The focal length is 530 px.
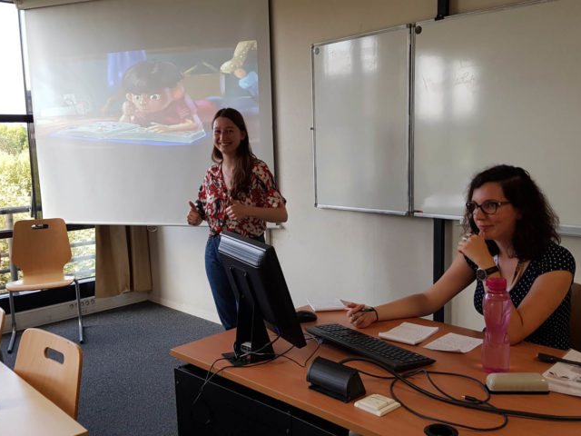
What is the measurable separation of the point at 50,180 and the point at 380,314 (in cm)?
352

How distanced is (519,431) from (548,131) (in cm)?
167

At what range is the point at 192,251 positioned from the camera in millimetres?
4633

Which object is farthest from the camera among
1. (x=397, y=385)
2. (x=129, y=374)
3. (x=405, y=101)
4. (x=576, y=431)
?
(x=129, y=374)

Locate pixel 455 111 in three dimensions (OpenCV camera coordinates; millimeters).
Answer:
(843, -546, 2744)

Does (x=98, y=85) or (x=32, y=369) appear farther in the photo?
(x=98, y=85)

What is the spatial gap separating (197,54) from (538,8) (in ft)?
7.75

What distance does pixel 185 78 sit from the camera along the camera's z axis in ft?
13.1

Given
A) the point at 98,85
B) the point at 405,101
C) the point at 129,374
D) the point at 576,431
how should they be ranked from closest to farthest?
the point at 576,431 → the point at 405,101 → the point at 129,374 → the point at 98,85

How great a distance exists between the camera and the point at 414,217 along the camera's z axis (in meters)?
3.05

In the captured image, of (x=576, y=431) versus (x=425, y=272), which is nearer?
(x=576, y=431)

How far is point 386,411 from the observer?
1.30 meters

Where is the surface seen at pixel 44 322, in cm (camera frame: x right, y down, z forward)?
(-210, 89, 454)

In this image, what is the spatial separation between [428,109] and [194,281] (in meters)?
2.64

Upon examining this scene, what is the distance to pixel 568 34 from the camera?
2342 mm

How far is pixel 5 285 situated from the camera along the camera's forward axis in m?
3.91

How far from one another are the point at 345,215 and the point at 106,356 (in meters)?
1.98

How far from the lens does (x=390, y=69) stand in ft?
9.81

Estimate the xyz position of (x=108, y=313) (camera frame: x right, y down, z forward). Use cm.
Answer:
(-164, 86, 480)

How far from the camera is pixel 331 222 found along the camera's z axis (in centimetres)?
351

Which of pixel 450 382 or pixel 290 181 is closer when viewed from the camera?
pixel 450 382

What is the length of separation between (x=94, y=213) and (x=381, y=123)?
2.59 m

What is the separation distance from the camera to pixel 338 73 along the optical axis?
10.7 feet
